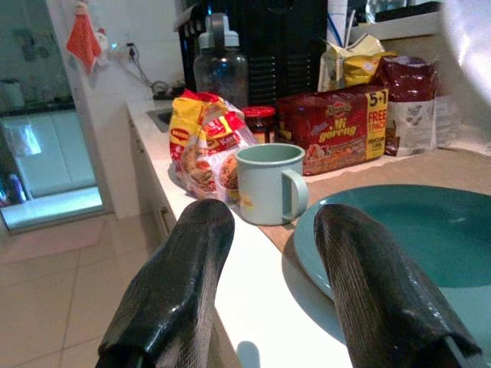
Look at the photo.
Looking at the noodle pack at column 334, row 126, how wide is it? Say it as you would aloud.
twelve centimetres
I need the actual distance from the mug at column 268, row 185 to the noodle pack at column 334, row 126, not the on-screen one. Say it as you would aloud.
twenty centimetres
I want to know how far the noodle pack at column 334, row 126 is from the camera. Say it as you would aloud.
forty-eight centimetres
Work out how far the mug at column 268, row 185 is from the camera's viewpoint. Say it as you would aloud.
thirty-four centimetres
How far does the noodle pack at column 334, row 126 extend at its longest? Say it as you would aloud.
eighteen centimetres
